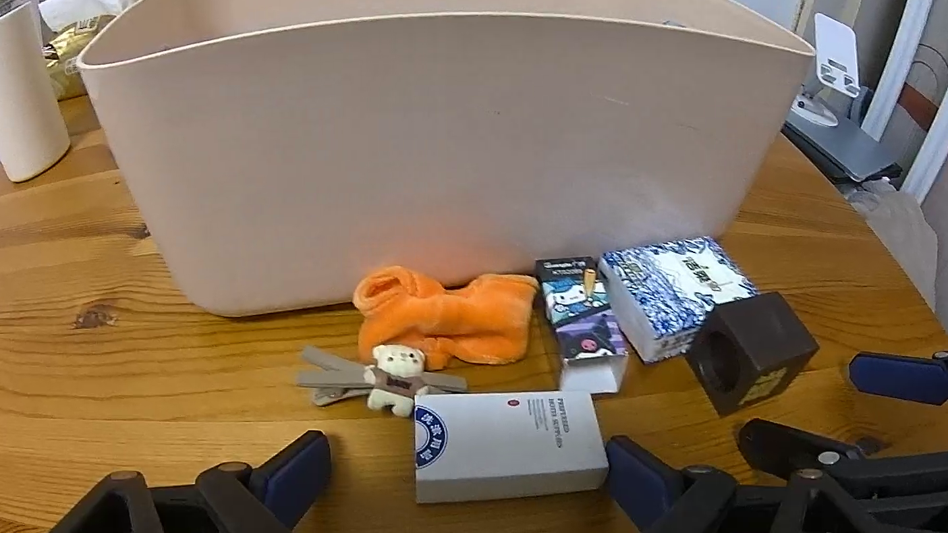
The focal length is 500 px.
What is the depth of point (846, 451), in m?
0.12
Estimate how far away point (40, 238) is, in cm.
22.5
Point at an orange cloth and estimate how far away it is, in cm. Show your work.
Pixel: (448, 318)
Endpoints: (360, 314), (530, 326)
Size in pixels = √((530 - 360)² + (326 - 314)²) = 170 px
Physical size ≈ 6.0 cm
Distance = focal length · physical size / size in pixels = 500 · 6.0 / 170 = 17.6 cm
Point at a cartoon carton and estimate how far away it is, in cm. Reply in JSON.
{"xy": [585, 318], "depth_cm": 17.4}
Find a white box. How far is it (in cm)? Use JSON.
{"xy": [507, 443], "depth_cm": 14.9}
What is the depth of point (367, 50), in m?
0.11
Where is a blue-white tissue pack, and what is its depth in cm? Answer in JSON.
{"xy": [677, 295], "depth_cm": 18.7}
